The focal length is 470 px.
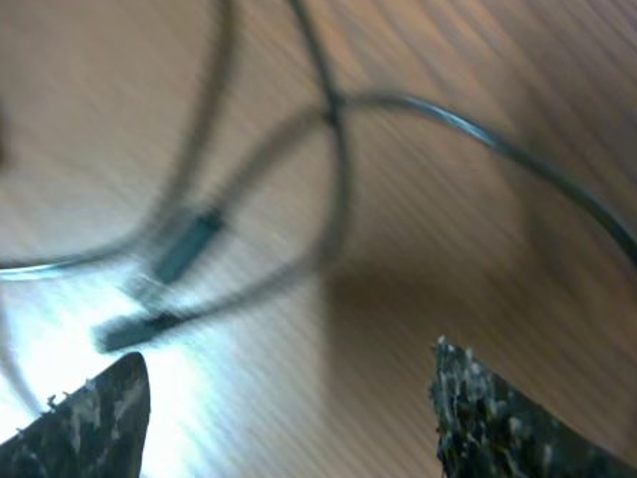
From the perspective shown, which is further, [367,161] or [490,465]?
[367,161]

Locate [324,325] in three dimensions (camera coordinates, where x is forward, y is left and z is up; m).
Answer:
(0.177, -0.002, -0.033)

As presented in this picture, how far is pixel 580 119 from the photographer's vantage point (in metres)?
0.187

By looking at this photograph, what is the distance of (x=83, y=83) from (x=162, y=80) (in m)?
0.033

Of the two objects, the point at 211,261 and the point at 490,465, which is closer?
the point at 490,465

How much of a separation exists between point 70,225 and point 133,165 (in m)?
0.035

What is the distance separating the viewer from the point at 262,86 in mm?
186

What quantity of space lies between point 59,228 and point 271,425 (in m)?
0.114

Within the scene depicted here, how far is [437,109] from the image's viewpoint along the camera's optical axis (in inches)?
7.32

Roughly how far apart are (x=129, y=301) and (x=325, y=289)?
7.6 centimetres

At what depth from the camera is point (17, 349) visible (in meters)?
0.173

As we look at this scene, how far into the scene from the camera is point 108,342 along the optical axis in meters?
0.174

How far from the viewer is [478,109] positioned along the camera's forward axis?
18.6cm

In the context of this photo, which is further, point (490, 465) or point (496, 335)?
point (496, 335)

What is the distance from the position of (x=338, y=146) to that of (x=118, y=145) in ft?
0.292

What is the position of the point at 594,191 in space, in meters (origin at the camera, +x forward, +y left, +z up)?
(0.184, -0.105, 0.018)

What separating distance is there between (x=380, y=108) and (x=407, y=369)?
10.1 centimetres

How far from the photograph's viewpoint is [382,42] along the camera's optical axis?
18.8 cm

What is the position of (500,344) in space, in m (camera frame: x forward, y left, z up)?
(0.178, -0.067, -0.039)

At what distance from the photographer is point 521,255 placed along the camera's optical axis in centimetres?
18.1

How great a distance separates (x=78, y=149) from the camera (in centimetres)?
18.2
